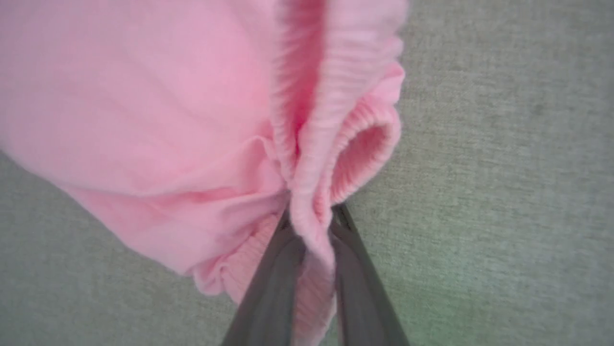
Of the two, the spot at (x=459, y=71) and the spot at (x=367, y=277), which is closest to the camera? Tell me briefly. -> The spot at (x=367, y=277), it seems.
At what distance from the camera does the spot at (x=525, y=301) appear? Tell me briefly. -> Maybe 0.09 metres.
Checking: how far is the spot at (x=122, y=91) from my camera right now? Tell me briefly. -> It's roughly 0.11 metres from the lens.
What is the Euclidean distance between the spot at (x=459, y=71) and the spot at (x=538, y=99)? Tell me briefly. -> About 0.03 metres apart.
The spot at (x=538, y=99) or the spot at (x=172, y=135): which one is farther away from the camera? Tell me briefly. -> The spot at (x=172, y=135) is further.
